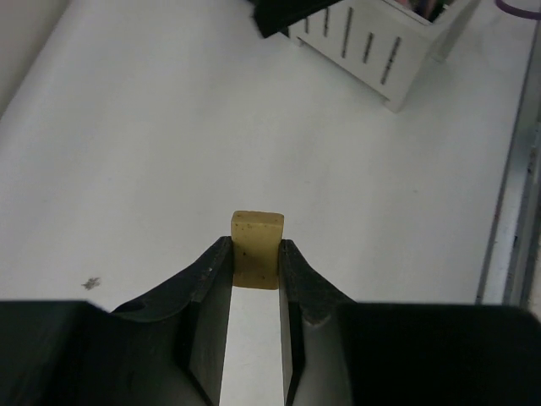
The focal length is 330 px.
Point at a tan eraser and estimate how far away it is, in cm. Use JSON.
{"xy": [256, 230], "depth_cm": 13.6}
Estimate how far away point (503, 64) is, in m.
0.433
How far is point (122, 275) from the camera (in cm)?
41.7
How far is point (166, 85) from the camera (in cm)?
48.4
